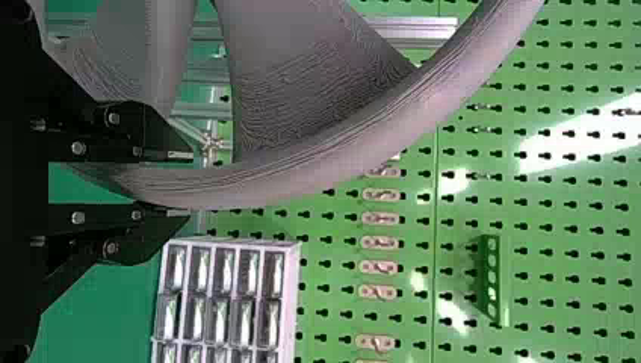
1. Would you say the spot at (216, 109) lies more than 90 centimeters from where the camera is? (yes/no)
no
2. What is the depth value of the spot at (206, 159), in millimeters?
~709 millimeters
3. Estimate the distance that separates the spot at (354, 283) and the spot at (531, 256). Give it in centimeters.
~36.3 centimeters
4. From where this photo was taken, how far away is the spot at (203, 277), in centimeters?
~54.0 centimeters
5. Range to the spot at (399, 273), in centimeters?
~66.7 centimeters
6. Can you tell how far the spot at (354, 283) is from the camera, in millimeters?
~669 millimeters
